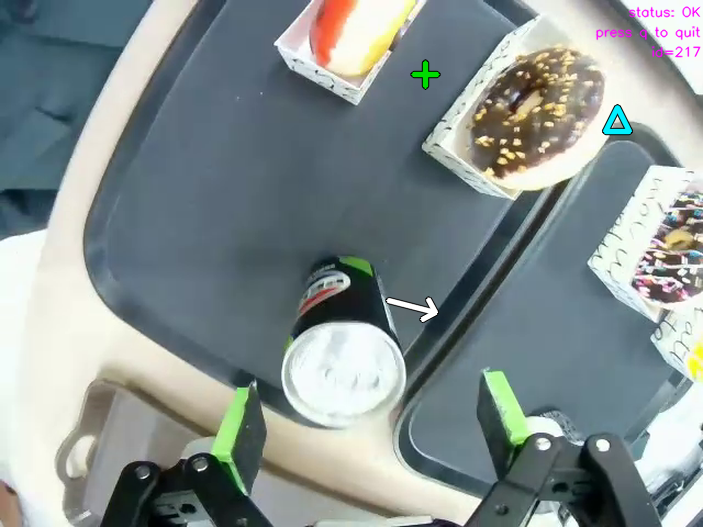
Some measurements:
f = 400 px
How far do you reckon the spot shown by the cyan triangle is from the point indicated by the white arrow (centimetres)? 20.8
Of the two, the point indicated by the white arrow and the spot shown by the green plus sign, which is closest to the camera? spot shown by the green plus sign
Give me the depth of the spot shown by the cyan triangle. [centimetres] 24.1
